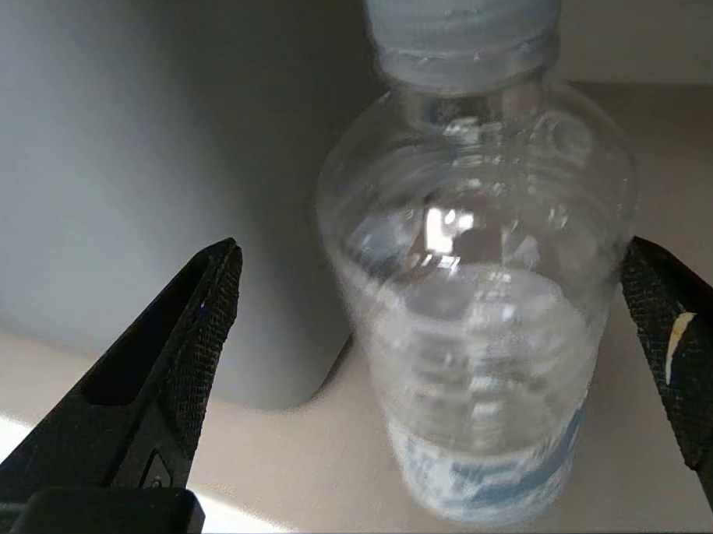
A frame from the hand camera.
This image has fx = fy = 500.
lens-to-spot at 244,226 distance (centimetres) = 16.6
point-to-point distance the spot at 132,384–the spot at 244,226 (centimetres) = 9.3
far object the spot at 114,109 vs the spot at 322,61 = spot at 322,61
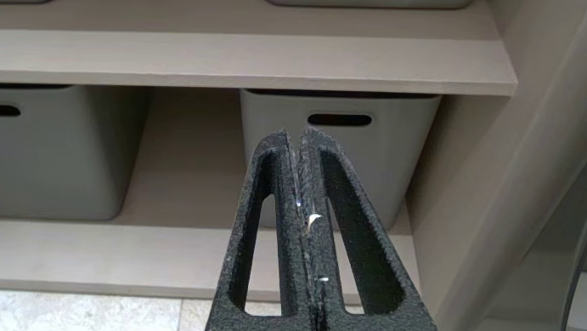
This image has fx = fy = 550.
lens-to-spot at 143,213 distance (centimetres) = 89.2
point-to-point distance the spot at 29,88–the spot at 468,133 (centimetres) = 53.0
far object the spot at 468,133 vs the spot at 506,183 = spot at 468,133
